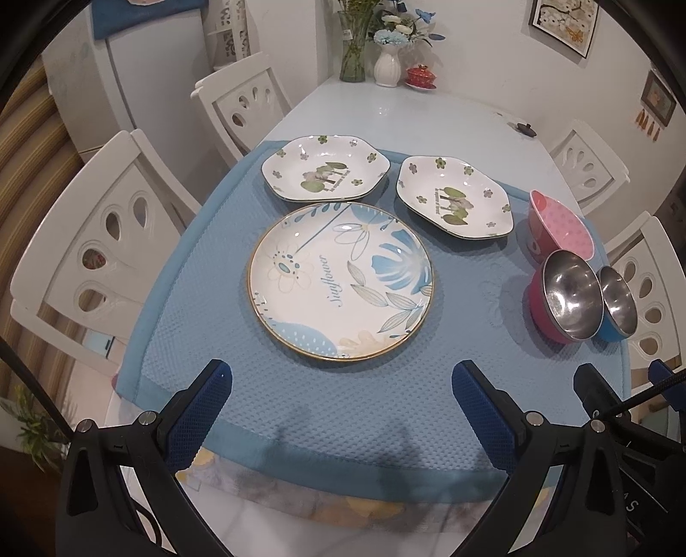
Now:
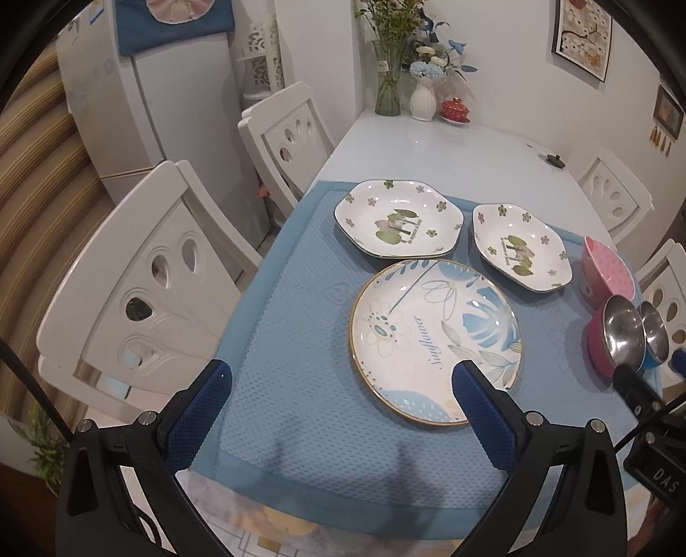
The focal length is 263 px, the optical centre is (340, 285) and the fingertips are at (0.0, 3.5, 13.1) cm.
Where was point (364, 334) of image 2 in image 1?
[267, 270]
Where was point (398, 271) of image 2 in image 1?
[308, 214]
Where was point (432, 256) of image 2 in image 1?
[343, 199]
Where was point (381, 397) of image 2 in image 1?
[269, 328]
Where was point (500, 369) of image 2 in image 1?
[407, 312]
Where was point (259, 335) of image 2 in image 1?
[182, 279]
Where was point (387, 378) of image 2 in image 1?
[281, 311]
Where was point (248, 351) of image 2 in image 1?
[172, 291]
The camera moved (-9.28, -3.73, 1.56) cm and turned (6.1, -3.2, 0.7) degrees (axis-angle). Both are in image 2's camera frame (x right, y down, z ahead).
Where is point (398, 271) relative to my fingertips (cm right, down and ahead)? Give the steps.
In image 1: (308, 214)
Lens distortion: small
Without the rotation = (308, 214) rotated by (-6.1, 3.2, -0.7) degrees = (323, 244)
Disparity in x = 323 − 398 = -75 px
Pixels from centre = 323 − 340 = -17 px
Depth = (focal length × move right − pixels from centre × move ahead) ÷ disparity = (263 × (-9.28) − (-17) × 1.56) ÷ (-75) = (-2440.64 − (-26.52)) ÷ (-75) = -2414.12 ÷ (-75) = 32.2 cm
Right of the camera = (x − centre x) × depth ÷ focal length = (398 − 340) × 32.2 ÷ 263 = 7.1 cm
Down from the camera = (y − centre y) × depth ÷ focal length = (271 − 285) × 32.2 ÷ 263 = -1.7 cm
Offset = (right, down, depth) − fingertips = (7.1, -1.7, 32.2) − (0.0, 3.5, 13.1) = (7.1, -5.2, 19.1) cm
Between the fingers? no
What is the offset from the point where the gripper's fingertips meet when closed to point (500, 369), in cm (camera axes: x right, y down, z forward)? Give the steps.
In image 1: (407, 312)
Lens distortion: too large to triangulate
Depth ≈ 24.4 cm
Right of the camera ≈ 17.9 cm
Down from the camera ≈ 9.4 cm
Offset = (right, down, depth) − fingertips = (17.9, 9.4, 24.4) − (0.0, 3.5, 13.1) = (17.9, 5.9, 11.3) cm
Between the fingers? no
